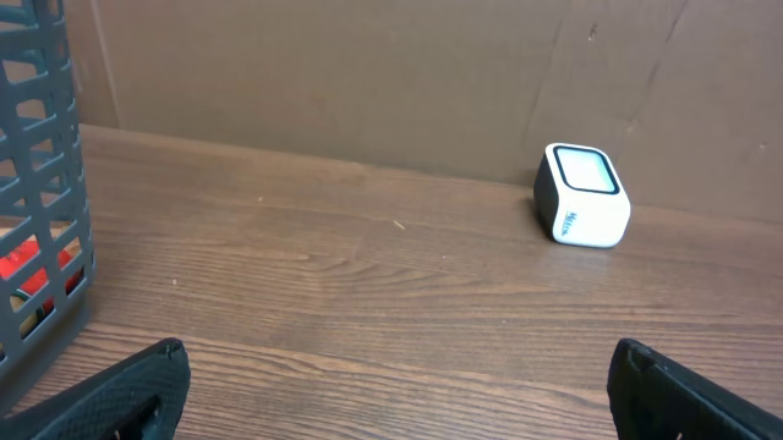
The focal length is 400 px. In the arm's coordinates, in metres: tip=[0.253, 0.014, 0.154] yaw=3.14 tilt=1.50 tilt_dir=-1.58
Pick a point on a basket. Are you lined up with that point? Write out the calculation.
Basket: pixel (47, 260)
Where the gripper would land if lowered vertically: below the image
Error right in the image ≈ -0.182 m
Error up in the image ≈ 0.113 m
Image right, in the arm's axes = (cos(yaw), sin(yaw)) = (cos(3.14), sin(3.14)) = (-1.000, 0.002)
Image up, in the arm's axes = (-sin(yaw), cos(yaw)) = (-0.002, -1.000)
Move = error right · image right + error up · image up = -0.182 · (-1.000, 0.002) + 0.113 · (-0.002, -1.000) = (0.182, -0.113) m
Target = tip + move = (0.253, 0.014) + (0.182, -0.113) = (0.435, -0.099) m
Distance to move = √(0.182² + (-0.113)²) = 0.214 m
Lined up (within 0.02 m)? 0.214 ≥ 0.02, so no
